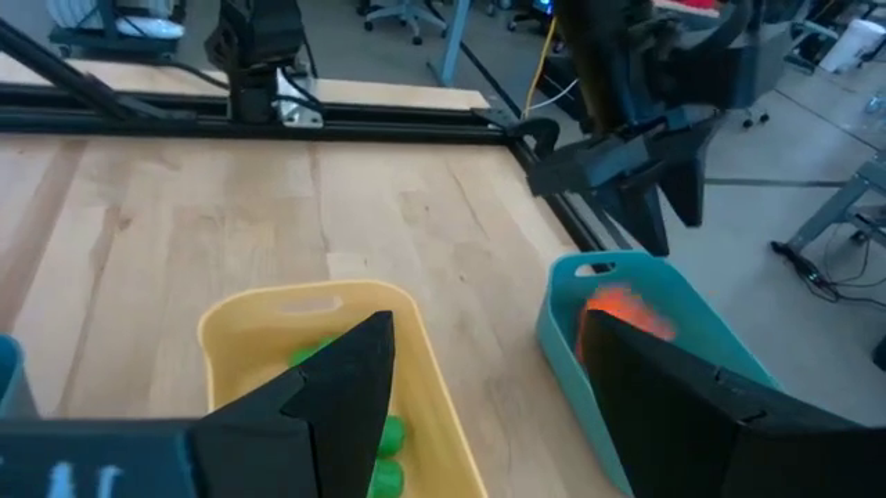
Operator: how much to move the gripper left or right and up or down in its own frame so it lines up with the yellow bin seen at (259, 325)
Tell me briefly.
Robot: It's 5.6 inches left and 4.1 inches down.
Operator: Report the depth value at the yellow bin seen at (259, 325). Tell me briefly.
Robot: The depth of the yellow bin is 12.4 inches.
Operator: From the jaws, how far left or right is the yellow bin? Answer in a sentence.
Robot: With respect to the gripper tips, the lateral displacement of the yellow bin is 5.6 inches left.
